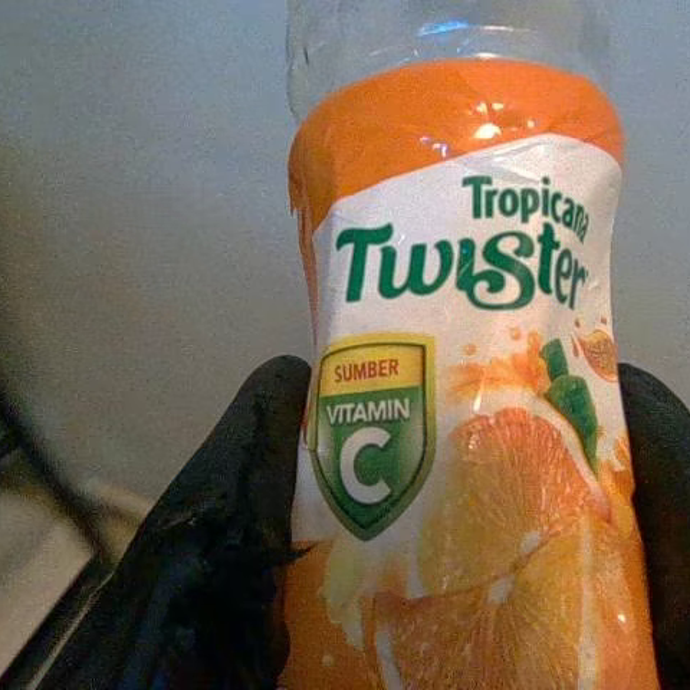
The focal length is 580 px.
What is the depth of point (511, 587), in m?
0.06
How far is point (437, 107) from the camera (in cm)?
7.4
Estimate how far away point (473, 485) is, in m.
0.06
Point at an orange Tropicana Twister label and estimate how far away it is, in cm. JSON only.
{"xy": [466, 433], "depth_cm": 6.6}
